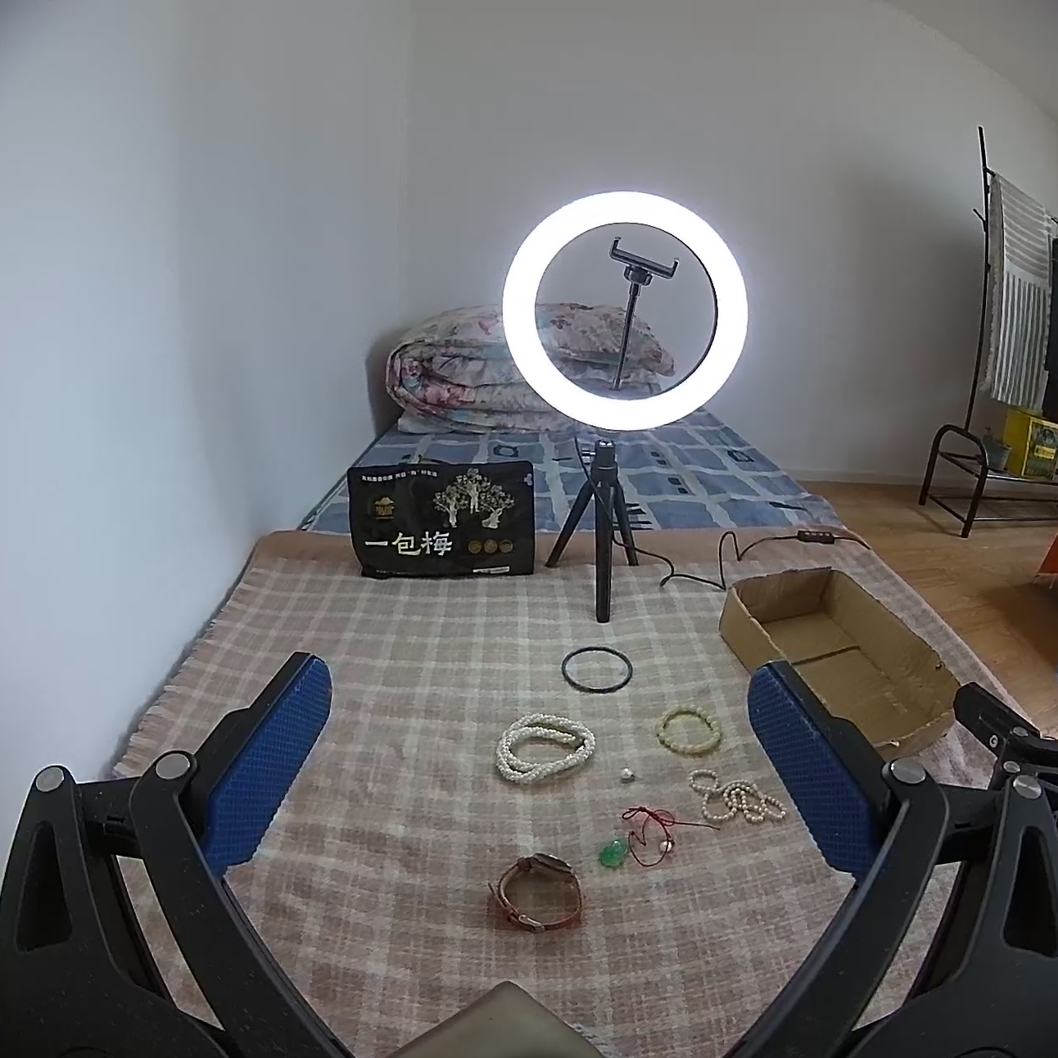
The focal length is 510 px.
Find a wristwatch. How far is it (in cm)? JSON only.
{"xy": [531, 866], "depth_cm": 28.7}
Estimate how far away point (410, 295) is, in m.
1.598
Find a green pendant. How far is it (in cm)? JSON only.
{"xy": [612, 855], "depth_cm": 30.2}
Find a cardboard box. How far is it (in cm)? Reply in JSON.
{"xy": [867, 666], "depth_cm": 45.9}
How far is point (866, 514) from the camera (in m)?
1.621
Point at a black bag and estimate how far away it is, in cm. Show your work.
Location: (431, 519)
Opposite edges: (350, 521), (533, 517)
Apparent size = sqrt((533 - 350)^2 + (521 - 517)^2) = 183 px
True size ≈ 23.3 cm
Distance from the camera = focal length * true size / apparent size = 510 * 23.3 / 183 = 64.9 cm
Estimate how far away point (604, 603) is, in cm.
58.0
